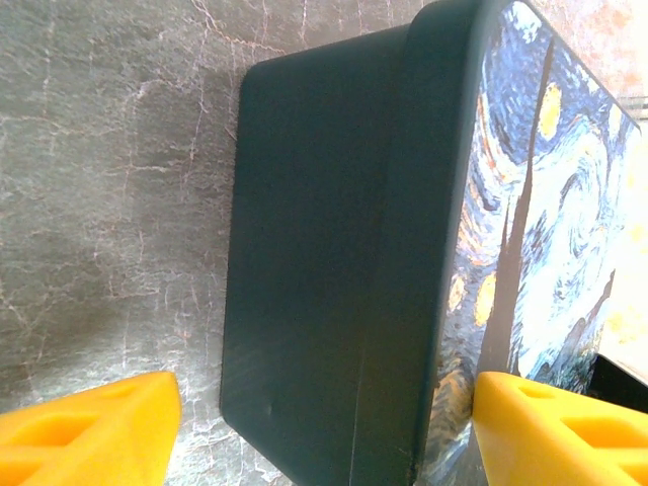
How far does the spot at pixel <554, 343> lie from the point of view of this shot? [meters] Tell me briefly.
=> Around 0.130 meters.
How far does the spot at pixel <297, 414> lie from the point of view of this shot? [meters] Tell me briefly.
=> Around 0.102 meters.
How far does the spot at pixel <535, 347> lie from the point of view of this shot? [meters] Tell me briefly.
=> Around 0.115 meters.
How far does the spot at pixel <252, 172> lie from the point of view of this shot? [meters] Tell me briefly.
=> Around 0.114 meters.
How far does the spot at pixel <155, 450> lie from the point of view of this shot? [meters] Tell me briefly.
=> Around 0.082 meters.
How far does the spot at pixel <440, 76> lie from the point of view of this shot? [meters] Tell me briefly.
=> Around 0.070 meters.
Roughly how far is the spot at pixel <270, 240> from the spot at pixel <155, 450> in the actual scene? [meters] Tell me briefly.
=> I'd say 0.055 meters.
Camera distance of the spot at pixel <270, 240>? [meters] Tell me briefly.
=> The depth is 0.108 meters.
